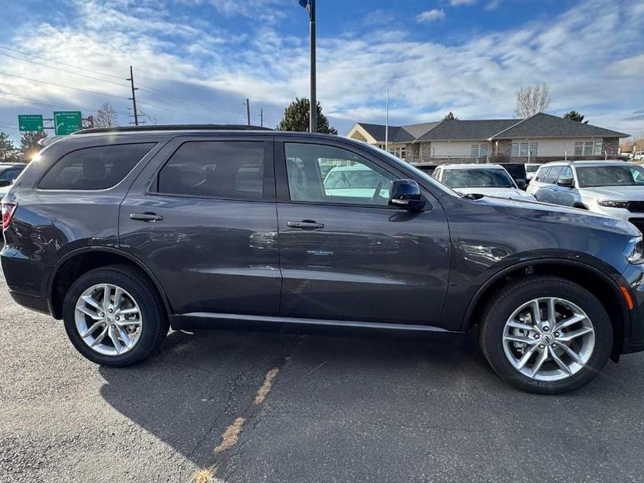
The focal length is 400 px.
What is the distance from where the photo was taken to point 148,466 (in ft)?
7.32

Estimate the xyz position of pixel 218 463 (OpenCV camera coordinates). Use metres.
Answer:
(-0.58, 1.24, 2.24)

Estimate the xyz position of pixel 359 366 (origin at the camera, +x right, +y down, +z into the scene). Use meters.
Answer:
(0.31, 1.03, 3.32)

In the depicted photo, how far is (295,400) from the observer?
2836mm

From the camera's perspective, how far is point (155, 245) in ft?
10.3

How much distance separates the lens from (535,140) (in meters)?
41.1

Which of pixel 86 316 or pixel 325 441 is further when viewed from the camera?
pixel 86 316

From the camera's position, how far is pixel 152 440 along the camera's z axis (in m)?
2.45

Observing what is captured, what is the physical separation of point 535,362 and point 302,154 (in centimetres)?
234

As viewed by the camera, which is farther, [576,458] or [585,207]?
[585,207]

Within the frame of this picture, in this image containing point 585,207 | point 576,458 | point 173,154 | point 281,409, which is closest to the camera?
point 576,458

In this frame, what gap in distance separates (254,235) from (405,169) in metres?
1.25

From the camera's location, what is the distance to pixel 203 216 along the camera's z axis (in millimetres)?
3075

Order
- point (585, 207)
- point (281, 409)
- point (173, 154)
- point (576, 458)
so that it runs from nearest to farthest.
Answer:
1. point (576, 458)
2. point (281, 409)
3. point (173, 154)
4. point (585, 207)

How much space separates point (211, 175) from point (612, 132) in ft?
157

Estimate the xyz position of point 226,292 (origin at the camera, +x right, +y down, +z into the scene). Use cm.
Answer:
(-75, 40, 313)

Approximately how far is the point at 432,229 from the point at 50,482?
2686mm

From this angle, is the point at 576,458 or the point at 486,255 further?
the point at 486,255

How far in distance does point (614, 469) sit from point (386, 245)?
1.80m

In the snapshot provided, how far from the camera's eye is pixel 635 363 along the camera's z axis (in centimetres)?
328

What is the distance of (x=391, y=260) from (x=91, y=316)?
249cm

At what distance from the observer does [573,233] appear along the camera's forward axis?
2.73m

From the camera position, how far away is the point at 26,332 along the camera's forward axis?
410cm
